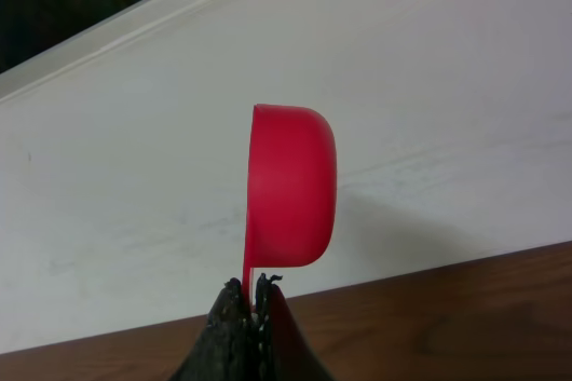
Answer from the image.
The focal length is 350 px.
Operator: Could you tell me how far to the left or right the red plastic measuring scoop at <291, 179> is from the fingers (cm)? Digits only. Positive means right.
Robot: 1.3
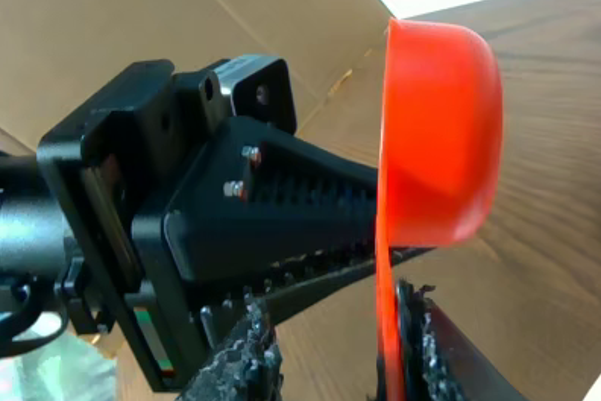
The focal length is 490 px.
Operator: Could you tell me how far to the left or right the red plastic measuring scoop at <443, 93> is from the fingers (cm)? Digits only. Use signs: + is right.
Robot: 2.6
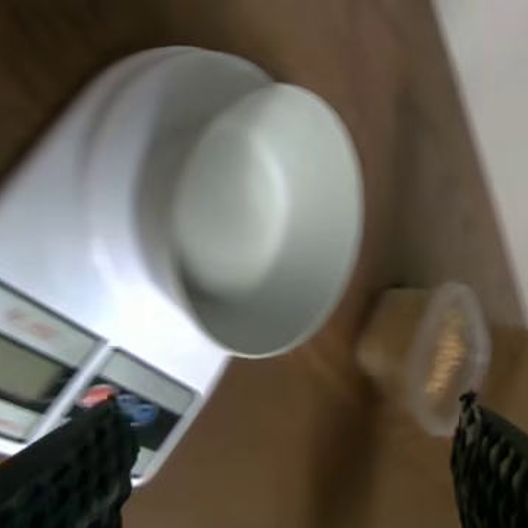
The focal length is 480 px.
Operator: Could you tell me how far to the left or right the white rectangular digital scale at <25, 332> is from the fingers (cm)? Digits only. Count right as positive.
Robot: -11.3
